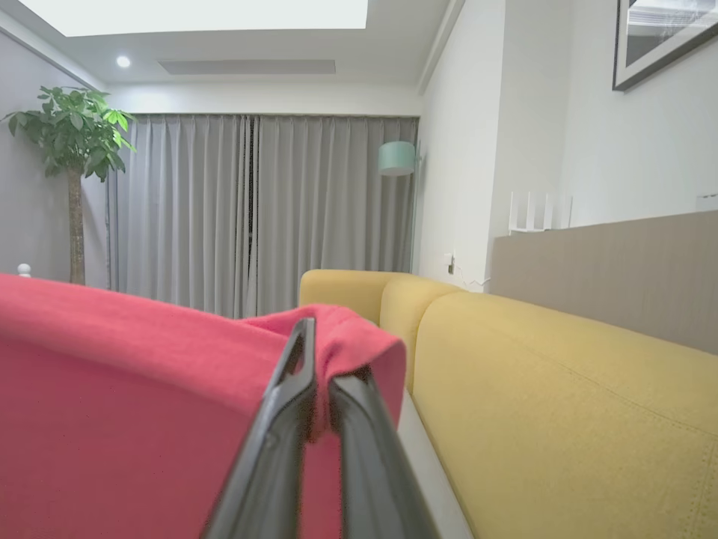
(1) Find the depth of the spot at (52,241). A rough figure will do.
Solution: approximately 270 cm
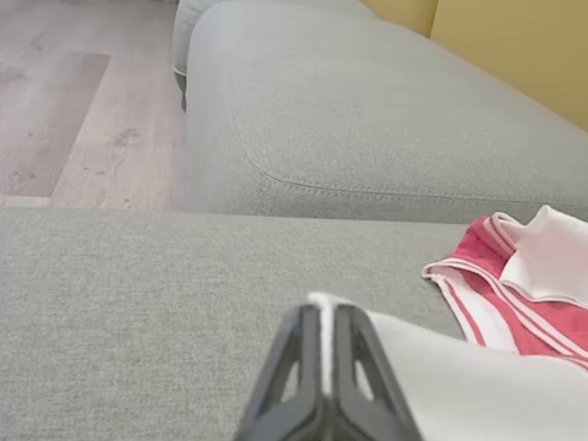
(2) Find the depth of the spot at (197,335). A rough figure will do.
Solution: approximately 27 cm
